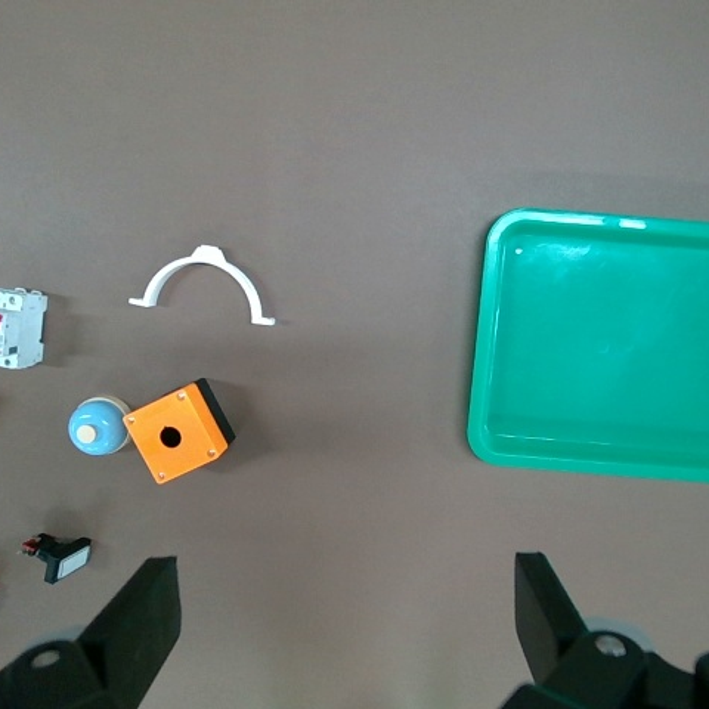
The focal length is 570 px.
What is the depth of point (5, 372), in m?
0.626
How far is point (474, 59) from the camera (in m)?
0.561
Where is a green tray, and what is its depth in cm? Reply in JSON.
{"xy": [641, 340], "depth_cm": 59.8}
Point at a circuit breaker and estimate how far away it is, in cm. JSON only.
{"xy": [5, 328], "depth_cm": 55.2}
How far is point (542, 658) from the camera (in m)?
0.122
